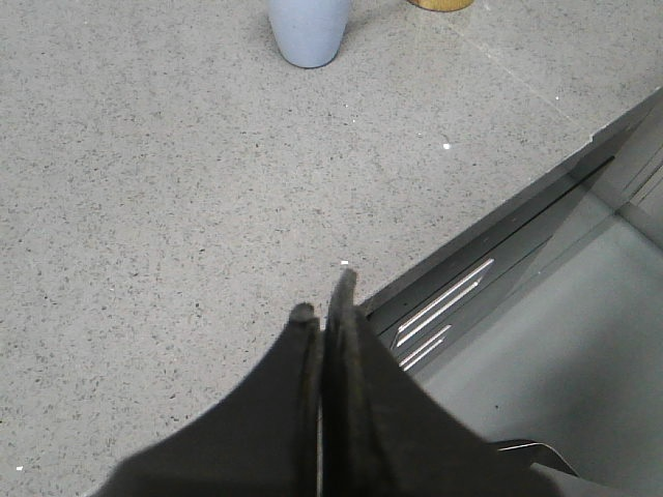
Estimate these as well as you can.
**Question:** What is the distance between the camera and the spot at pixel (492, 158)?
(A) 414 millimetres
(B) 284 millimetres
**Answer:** (A) 414 millimetres

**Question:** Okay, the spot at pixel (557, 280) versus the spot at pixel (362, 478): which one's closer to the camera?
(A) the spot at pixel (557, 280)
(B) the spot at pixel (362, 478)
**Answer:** (B) the spot at pixel (362, 478)

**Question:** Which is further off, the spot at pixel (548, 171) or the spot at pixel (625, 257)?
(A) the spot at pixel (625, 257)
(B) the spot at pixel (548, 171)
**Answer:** (A) the spot at pixel (625, 257)

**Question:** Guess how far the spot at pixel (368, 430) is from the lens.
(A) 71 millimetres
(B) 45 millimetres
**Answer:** (A) 71 millimetres

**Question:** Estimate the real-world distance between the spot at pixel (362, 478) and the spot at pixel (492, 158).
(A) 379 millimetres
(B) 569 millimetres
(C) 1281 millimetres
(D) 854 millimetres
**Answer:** (A) 379 millimetres

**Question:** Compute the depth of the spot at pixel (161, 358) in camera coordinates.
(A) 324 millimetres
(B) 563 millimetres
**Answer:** (A) 324 millimetres

